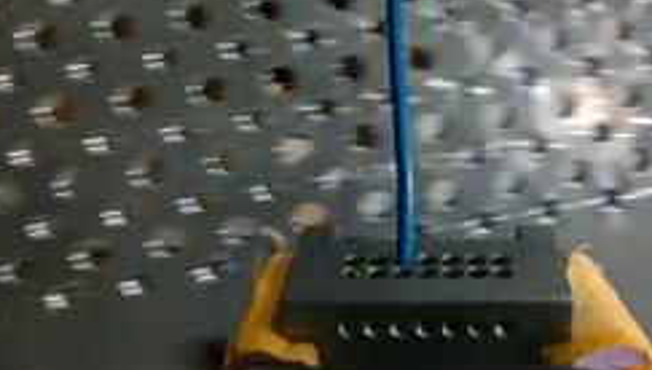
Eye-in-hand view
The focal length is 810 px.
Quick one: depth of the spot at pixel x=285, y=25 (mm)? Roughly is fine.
226 mm
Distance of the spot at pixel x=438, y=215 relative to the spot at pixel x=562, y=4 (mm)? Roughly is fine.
72 mm
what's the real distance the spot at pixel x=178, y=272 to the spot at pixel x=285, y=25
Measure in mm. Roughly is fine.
75 mm
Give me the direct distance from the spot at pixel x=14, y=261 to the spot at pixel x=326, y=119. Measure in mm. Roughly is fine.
92 mm
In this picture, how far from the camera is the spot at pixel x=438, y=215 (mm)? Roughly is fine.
234 mm
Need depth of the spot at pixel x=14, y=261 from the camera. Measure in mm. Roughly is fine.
230 mm
